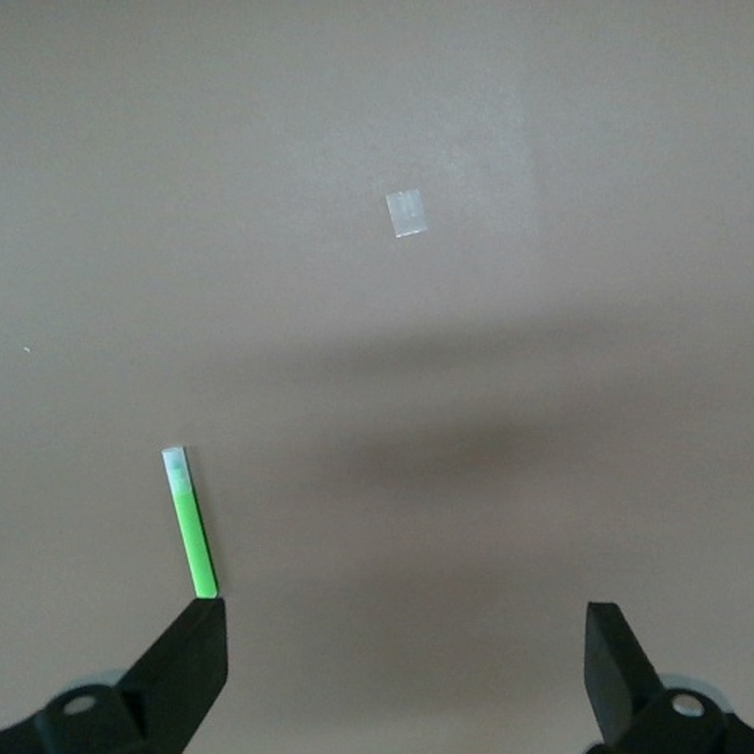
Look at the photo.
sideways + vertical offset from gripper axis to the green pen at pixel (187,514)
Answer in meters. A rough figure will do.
Left: 0.20 meters, then down: 0.07 meters

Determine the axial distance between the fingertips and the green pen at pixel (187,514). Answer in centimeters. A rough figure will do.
~31 centimeters

